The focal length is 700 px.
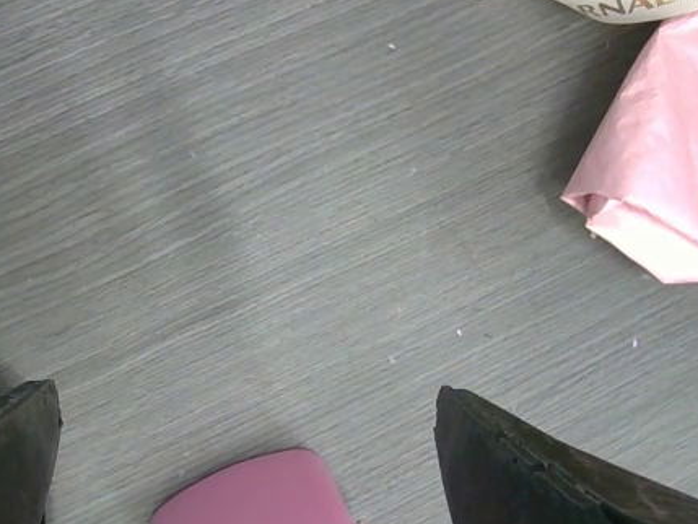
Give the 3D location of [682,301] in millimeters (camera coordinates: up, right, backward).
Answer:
(-21, 165, -374)

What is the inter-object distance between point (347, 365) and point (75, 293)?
12.5cm

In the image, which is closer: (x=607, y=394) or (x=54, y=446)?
(x=54, y=446)

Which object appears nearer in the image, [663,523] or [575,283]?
[663,523]

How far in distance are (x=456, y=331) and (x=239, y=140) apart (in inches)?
5.25

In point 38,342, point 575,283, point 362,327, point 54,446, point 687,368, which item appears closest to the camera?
point 54,446

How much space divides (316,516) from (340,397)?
66 mm

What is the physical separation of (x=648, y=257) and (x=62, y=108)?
261 millimetres

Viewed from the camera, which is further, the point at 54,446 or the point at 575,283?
the point at 575,283

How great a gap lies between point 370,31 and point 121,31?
103 millimetres

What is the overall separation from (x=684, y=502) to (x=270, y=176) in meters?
0.234

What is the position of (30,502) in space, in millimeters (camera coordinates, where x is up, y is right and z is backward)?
(-44, -59, -120)

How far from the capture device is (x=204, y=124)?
0.289 m

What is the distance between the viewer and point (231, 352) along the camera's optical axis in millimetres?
304

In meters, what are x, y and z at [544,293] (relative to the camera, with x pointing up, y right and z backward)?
(-0.016, 0.091, -0.348)

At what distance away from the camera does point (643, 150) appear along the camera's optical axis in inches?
12.03

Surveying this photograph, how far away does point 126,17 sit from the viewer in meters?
0.275

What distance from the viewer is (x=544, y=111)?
33.7 centimetres

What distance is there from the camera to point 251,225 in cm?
30.0

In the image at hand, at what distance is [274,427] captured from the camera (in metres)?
0.314

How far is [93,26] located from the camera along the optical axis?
27.2cm

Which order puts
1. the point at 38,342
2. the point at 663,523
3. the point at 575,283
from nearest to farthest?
the point at 663,523, the point at 38,342, the point at 575,283

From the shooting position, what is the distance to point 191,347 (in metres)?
0.298
